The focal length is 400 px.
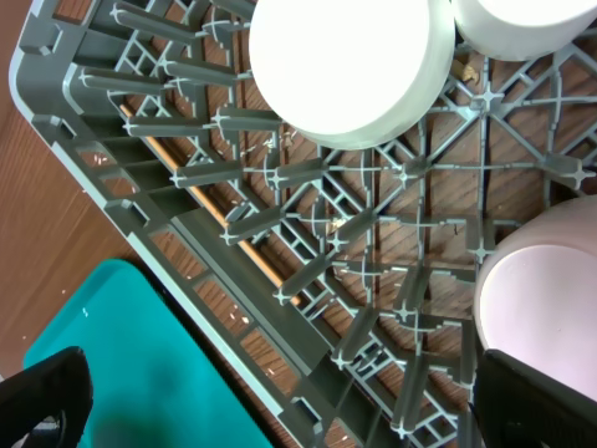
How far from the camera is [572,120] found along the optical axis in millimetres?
247

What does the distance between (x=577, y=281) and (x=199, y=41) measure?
0.309 m

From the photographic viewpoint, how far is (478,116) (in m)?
0.261

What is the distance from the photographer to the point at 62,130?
0.314 metres

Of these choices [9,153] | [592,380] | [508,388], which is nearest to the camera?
[508,388]

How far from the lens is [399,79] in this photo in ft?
0.655

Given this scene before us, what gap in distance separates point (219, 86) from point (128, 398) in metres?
0.379

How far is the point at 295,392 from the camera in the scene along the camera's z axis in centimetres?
27.6

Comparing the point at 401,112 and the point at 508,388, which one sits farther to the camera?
the point at 401,112

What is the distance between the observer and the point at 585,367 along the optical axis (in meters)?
0.184

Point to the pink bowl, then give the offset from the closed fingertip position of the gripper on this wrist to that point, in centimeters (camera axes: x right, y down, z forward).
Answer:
(583,310), offset (13.0, 0.3, 8.7)

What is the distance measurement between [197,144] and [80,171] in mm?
96

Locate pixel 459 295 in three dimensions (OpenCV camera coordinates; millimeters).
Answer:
(116, 52, 297)

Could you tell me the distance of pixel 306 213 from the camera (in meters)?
0.324

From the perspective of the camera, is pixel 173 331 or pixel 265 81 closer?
pixel 265 81

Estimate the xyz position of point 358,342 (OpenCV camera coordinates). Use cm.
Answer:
(3.8, 7.5, 25.7)

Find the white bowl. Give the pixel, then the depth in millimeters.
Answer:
[347, 62], 206 millimeters

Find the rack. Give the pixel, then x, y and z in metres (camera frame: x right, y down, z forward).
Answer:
[285,411], at (-0.009, 0.121, 0.261)

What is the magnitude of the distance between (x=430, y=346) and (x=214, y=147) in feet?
0.785

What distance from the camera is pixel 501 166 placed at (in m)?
0.267
